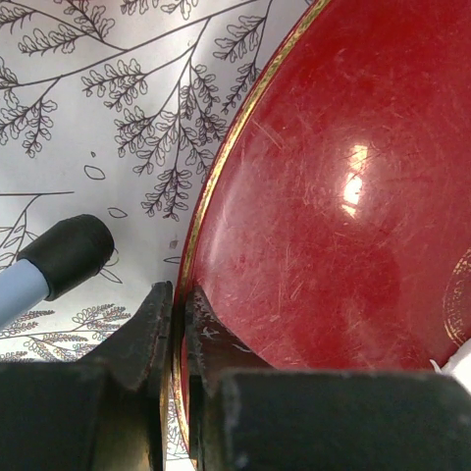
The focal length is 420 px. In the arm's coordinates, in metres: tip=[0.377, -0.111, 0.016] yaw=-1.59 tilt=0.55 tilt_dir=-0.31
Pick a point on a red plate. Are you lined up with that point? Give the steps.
Red plate: pixel (393, 226)
Spot straight below the gripper: (175, 288)
Error right in the picture ≈ 0.081 m
Error up in the picture ≈ 0.021 m
Picture right, in the arm's axes = (cos(yaw), sin(yaw)) = (cos(-1.59), sin(-1.59)) = (-0.019, -1.000)
Picture up, in the arm's axes = (-sin(yaw), cos(yaw)) = (1.000, -0.019)
Move = error right × picture right + error up × picture up = 0.081 × (-0.019, -1.000) + 0.021 × (1.000, -0.019) = (0.019, -0.081) m
Target = tip + move = (0.377, -0.111) + (0.019, -0.081) = (0.396, -0.192) m
Length of the move = √(0.019² + (-0.081)²) = 0.083 m
Lined up (within 0.02 m)? 0.083 ≥ 0.02, so no
